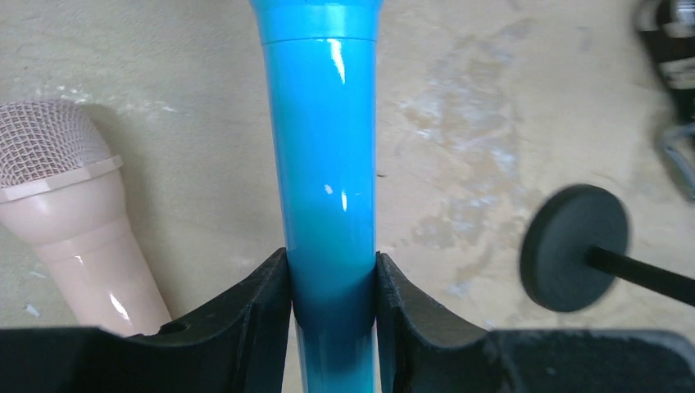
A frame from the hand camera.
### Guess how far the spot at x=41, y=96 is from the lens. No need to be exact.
Approx. 0.16 metres.

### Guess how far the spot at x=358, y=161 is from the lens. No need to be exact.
Approx. 0.11 metres.

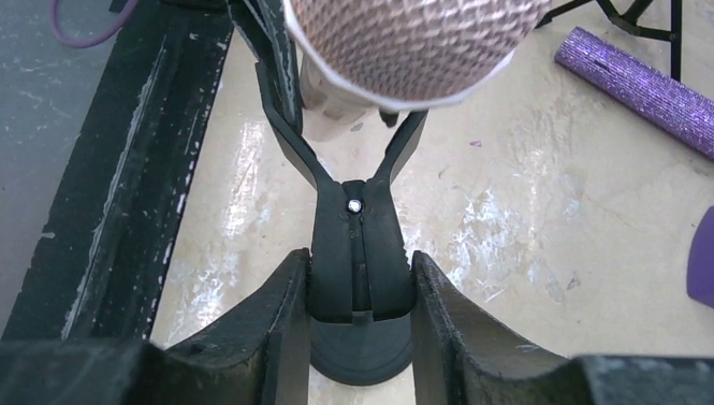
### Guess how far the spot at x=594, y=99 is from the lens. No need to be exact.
Approx. 0.45 metres.

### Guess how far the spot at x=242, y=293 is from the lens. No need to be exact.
Approx. 0.39 metres.

